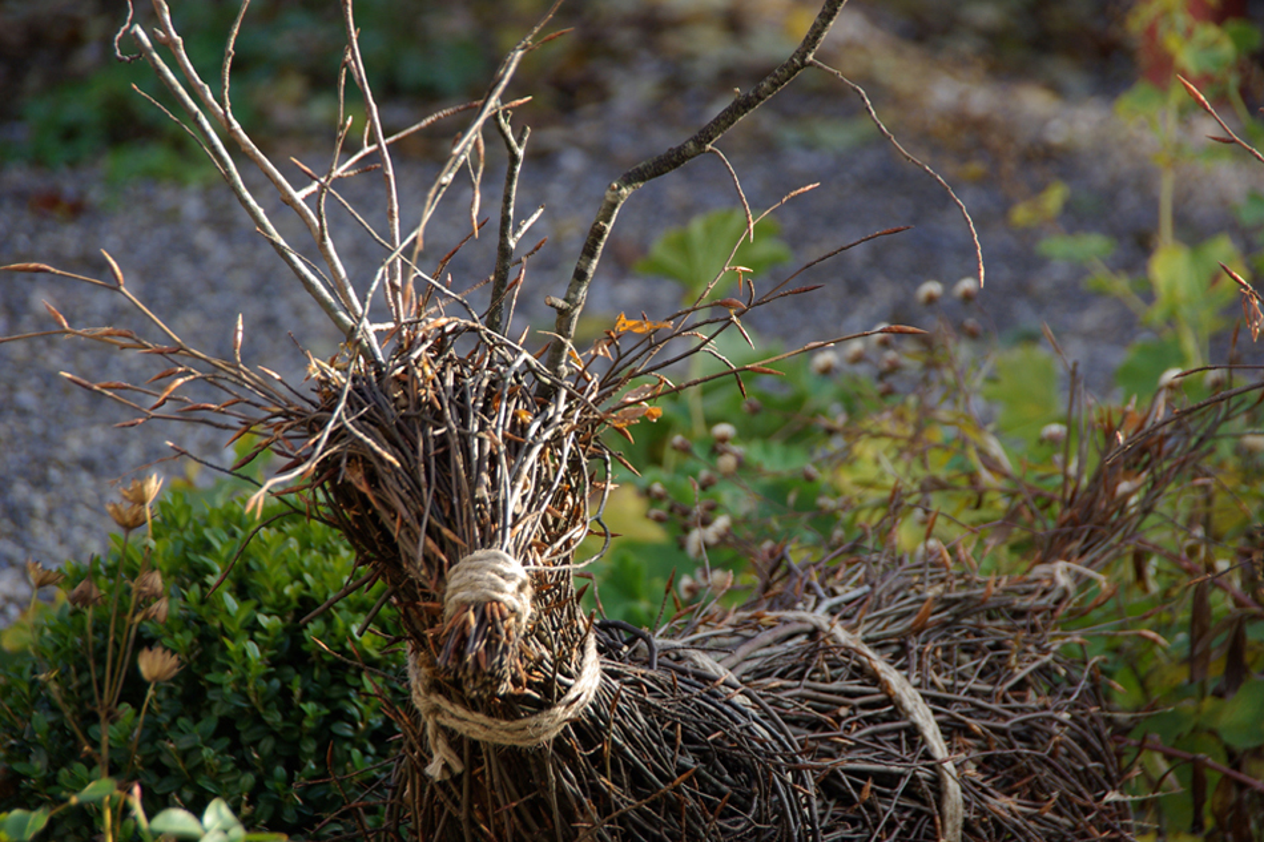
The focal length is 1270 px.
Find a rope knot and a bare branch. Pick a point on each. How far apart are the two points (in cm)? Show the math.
Rope knot: pixel (488, 584), depth ≈ 85.7 cm
Bare branch: pixel (909, 157), depth ≈ 99.5 cm
Gap in the image plane ≈ 44.6 cm
Depth gap = 99.5 - 85.7 = 13.8 cm
Distance = √(gap in the image plane² + depth gap²) = √(44.6² + 13.8²) = 46.7 cm
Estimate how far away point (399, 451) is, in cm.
93.7
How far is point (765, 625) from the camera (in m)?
1.257
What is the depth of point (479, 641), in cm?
84.6
